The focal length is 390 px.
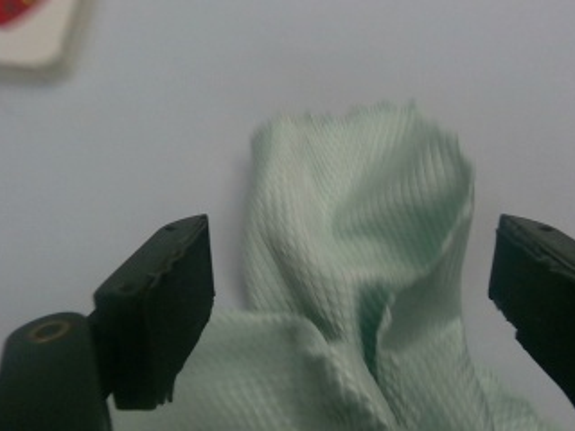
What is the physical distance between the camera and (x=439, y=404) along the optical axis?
0.342 feet

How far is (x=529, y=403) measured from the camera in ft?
0.430

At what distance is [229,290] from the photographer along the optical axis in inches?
5.45

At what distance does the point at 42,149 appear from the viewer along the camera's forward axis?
0.546ft

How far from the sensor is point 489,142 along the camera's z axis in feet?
0.549

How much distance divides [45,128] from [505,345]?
0.202 m

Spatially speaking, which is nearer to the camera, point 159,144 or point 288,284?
point 288,284

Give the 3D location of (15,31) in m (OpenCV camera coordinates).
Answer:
(-0.122, -0.083, 0.185)

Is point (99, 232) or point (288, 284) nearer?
point (288, 284)

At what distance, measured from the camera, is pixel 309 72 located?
0.181 meters

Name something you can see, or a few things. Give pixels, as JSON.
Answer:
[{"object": "pale green waffle-weave cloth", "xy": [360, 261]}]

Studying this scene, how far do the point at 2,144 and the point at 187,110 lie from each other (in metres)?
0.075

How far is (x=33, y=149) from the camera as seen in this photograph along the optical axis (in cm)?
16.7

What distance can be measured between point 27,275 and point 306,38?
15.4 centimetres

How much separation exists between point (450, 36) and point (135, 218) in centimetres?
17.0

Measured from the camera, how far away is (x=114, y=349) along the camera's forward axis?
0.067m

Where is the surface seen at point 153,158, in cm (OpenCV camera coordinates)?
(-5.5, -2.3, 16.5)

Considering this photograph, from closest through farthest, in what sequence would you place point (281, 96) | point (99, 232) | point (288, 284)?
point (288, 284) → point (99, 232) → point (281, 96)
